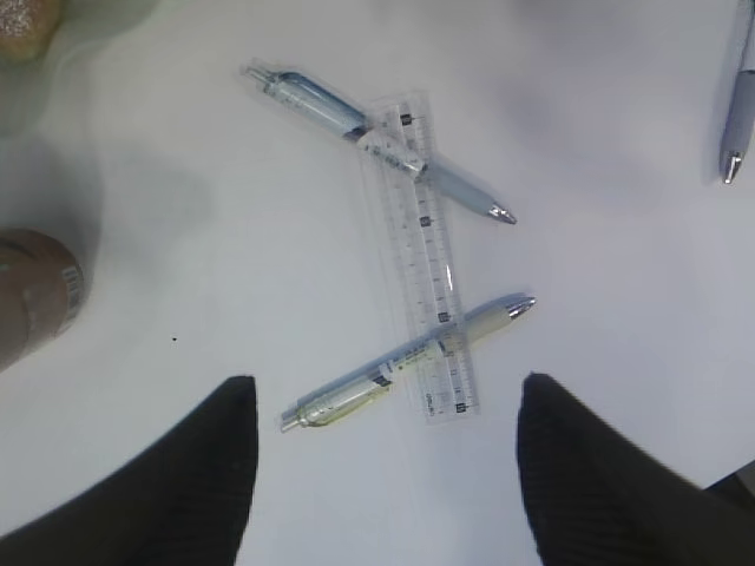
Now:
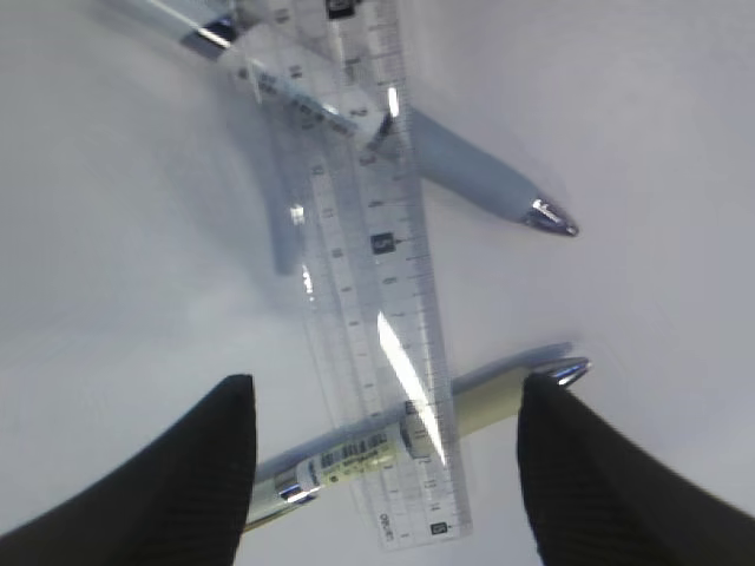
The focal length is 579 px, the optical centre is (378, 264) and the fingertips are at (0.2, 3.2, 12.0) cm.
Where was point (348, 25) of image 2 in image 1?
[408, 127]
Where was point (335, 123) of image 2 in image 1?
[404, 166]
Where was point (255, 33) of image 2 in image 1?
[373, 131]
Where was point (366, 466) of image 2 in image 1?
[418, 357]
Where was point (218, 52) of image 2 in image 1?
[357, 139]
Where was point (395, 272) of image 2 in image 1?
[431, 237]
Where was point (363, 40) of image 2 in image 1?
[415, 133]
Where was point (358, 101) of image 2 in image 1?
[413, 157]
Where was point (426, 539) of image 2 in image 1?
[453, 416]
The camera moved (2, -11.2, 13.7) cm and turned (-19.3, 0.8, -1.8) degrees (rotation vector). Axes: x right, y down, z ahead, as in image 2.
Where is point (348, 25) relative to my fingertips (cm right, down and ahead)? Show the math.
Match in image 1: (408, 127)
Lens distortion: small
Corrected for the turn = (408, 127) rotated by (19.3, -0.8, 1.8) degrees = (412, -105)
Shift in y = -105 - 25 = -130 px
Pixels from centre = -105 - 264 = -369 px
Depth = (focal length * move down - pixels from centre * move ahead) / shift = (579 * (-11.2) - (-369) * 13.7) / (-130) = (-6484.8 - (-5055.3)) / (-130) = -1429.5 / (-130) = 11.0 cm
Right of the camera = (x - centre x) * depth / focal length = (348 - 378) * 11.0 / 579 = -0.6 cm
Down from the camera = (y - centre y) * depth / focal length = (25 - 264) * 11.0 / 579 = -4.5 cm
From the fingertips = (right, down, depth) - fingertips = (-0.6, -4.5, 11.0) - (0.2, 3.2, 12.0) = (-0.8, -7.7, -1.0) cm
Between the fingers? no
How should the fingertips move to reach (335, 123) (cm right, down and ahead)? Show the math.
Match in image 1: (404, 166)
Lens distortion: small
Corrected for the turn = (404, 166) rotated by (19.3, -0.8, 1.8) degrees = (405, -55)
Shift in y = -55 - 123 = -178 px
Pixels from centre = -55 - 264 = -319 px
Depth = (focal length * move down - pixels from centre * move ahead) / shift = (579 * (-11.2) - (-319) * 13.7) / (-178) = (-6484.8 - (-4370.3)) / (-178) = -2114.5 / (-178) = 11.9 cm
Right of the camera = (x - centre x) * depth / focal length = (335 - 378) * 11.9 / 579 = -0.9 cm
Down from the camera = (y - centre y) * depth / focal length = (123 - 264) * 11.9 / 579 = -2.9 cm
From the fingertips = (right, down, depth) - fingertips = (-0.9, -2.9, 11.9) - (0.2, 3.2, 12.0) = (-1.1, -6.1, -0.1) cm
Between the fingers? no
